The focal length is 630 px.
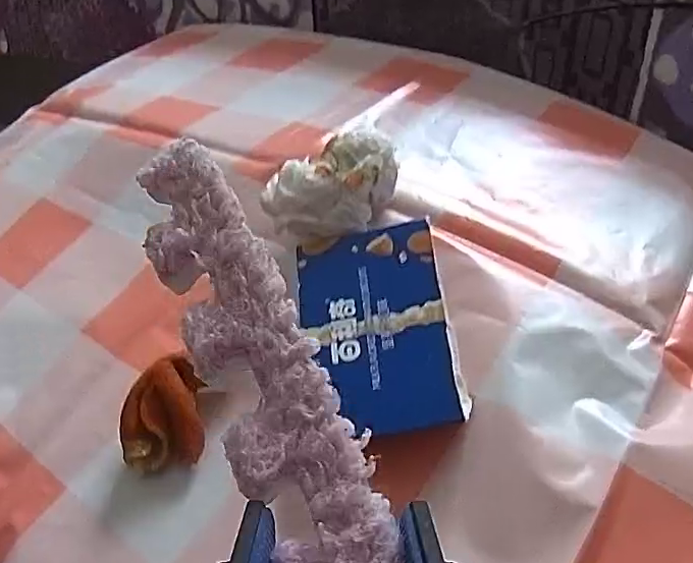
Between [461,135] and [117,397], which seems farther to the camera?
[461,135]

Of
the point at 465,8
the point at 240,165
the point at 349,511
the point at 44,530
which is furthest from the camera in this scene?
the point at 465,8

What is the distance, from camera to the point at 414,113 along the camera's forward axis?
35.2 cm

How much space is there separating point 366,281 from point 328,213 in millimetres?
36

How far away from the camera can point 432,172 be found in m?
0.31

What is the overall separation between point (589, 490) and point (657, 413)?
4.4cm

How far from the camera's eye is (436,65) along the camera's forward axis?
40.1 cm

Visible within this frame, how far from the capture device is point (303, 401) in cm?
12.0

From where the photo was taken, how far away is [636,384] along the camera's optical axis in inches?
8.44

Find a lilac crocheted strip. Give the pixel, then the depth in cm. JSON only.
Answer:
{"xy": [279, 367], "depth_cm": 12.3}

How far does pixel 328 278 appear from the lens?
243mm

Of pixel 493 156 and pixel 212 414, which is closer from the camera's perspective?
pixel 212 414

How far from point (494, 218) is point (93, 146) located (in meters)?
0.25

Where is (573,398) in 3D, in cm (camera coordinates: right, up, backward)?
(8.1, -4.0, -21.1)

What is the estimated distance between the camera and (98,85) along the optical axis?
449mm

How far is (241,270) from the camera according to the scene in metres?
0.13

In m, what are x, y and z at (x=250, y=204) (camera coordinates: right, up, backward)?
(-0.047, 0.038, -0.304)

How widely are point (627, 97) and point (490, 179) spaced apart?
14.6 cm
